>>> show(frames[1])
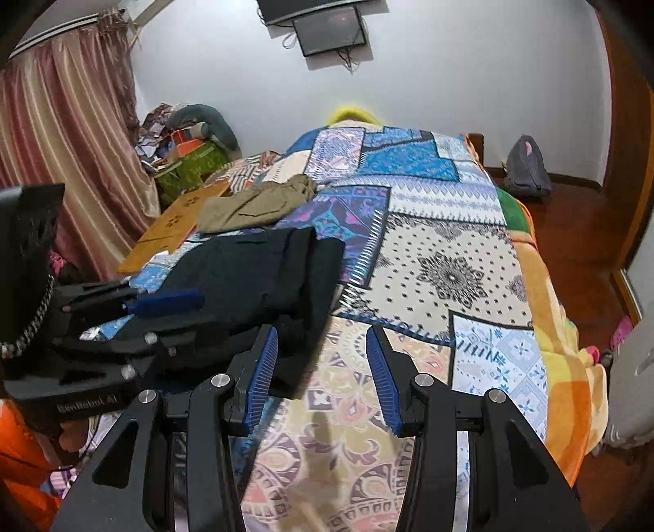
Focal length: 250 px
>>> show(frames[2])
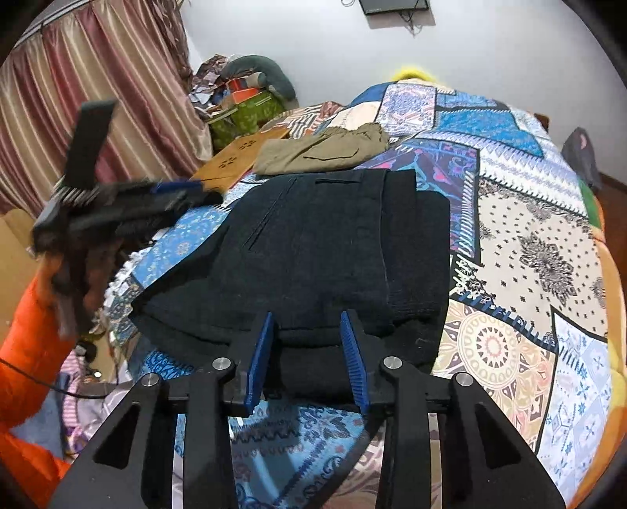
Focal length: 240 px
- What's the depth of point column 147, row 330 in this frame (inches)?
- 6.6 inches
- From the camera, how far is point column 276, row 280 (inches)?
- 6.0 inches
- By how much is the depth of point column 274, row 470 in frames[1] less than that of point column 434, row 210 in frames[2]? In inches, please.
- 2.2 inches
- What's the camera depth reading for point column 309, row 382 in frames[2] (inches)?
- 4.3 inches
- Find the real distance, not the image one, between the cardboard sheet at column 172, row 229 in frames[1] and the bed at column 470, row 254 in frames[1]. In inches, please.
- 36.4 inches
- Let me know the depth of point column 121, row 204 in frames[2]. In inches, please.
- 5.2 inches
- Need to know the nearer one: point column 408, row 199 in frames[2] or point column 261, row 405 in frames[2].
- point column 261, row 405 in frames[2]
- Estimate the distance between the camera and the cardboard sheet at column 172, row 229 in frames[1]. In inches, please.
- 32.3 inches
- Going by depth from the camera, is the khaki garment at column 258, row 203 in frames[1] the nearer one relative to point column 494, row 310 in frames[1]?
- no
